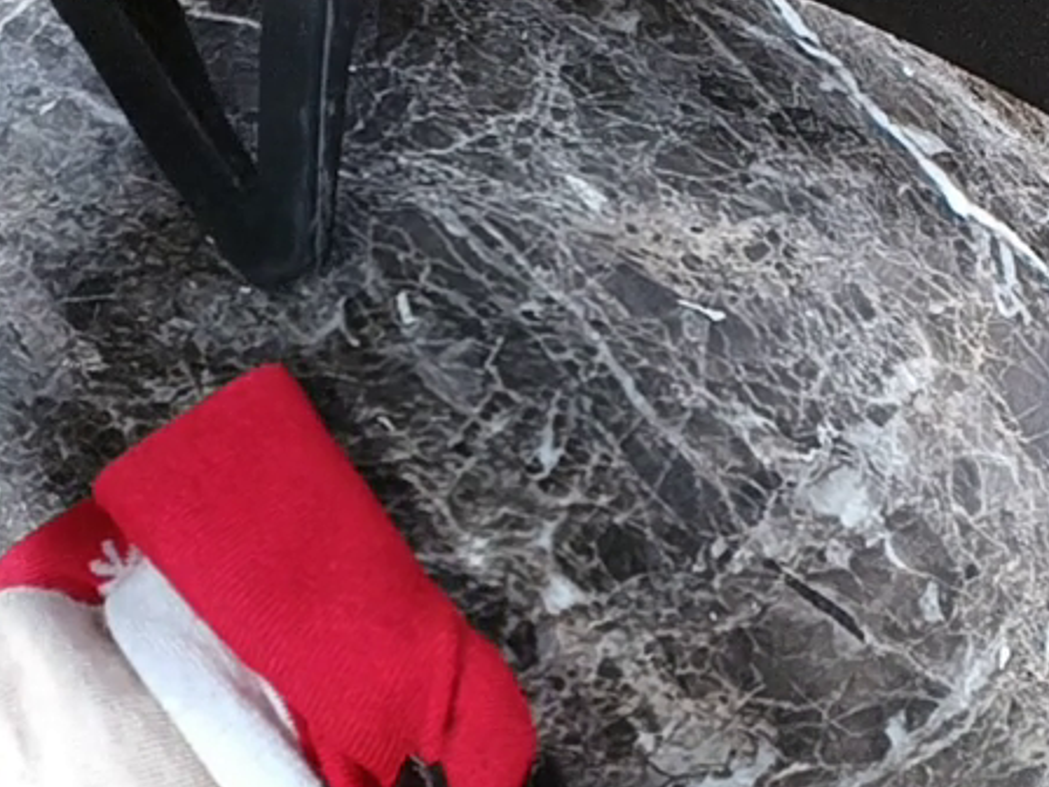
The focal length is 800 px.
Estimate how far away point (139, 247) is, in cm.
12.4
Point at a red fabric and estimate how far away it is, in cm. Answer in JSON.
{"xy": [242, 497], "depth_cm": 9.2}
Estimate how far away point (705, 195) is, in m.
0.141
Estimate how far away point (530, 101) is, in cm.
14.3
